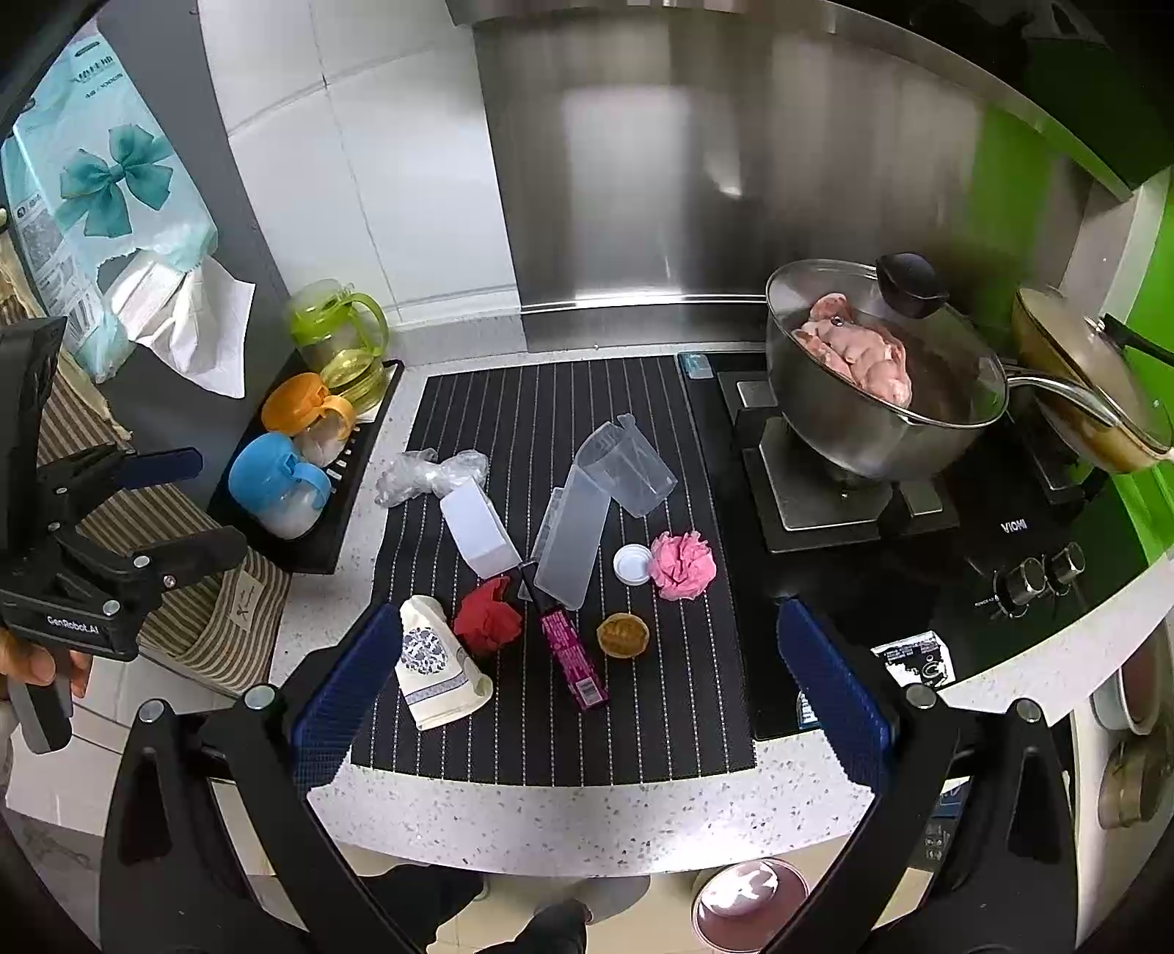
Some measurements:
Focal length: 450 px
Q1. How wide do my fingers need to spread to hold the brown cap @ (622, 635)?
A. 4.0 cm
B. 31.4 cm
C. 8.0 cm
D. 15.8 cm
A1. A

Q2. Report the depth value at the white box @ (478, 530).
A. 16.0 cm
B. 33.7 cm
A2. B

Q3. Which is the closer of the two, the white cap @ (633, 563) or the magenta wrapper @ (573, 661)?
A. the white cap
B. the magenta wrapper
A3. B

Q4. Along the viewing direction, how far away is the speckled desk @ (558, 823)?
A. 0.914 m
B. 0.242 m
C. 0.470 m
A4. B

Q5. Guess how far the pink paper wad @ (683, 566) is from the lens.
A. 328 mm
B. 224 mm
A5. A

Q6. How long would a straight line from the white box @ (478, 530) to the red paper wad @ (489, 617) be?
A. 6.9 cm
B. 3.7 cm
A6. A

